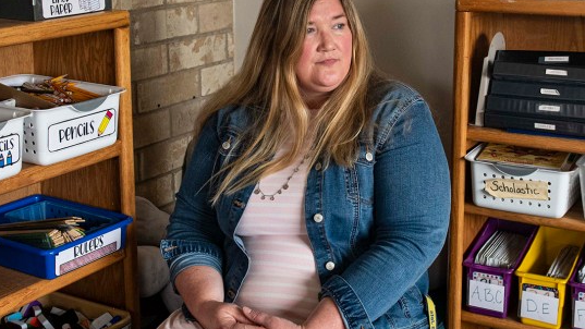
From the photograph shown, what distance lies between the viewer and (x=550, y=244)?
2465 millimetres

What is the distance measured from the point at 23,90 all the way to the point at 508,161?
3.62 feet

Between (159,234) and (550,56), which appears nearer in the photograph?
(550,56)

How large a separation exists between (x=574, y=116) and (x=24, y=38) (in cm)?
117

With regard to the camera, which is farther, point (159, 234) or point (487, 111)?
point (159, 234)

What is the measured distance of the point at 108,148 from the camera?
2136 millimetres

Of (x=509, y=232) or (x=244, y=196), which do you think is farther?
(x=509, y=232)

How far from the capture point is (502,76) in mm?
2159

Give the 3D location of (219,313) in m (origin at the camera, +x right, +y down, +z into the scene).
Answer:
(-0.15, 0.30, 1.91)

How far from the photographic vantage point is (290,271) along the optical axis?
6.56 ft

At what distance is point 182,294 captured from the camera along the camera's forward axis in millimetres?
2065

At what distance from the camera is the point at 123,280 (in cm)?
229

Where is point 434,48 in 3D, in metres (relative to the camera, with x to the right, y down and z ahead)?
(0.38, -0.31, 2.54)

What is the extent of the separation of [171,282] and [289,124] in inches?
19.1

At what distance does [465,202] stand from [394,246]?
41 centimetres

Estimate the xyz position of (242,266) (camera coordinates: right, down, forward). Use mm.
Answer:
(-108, 220, 2058)

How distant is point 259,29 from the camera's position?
2.10 m

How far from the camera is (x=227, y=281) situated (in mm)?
2082

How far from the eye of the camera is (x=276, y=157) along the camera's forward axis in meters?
2.06

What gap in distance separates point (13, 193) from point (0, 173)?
44cm

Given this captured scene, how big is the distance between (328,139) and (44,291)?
68 centimetres
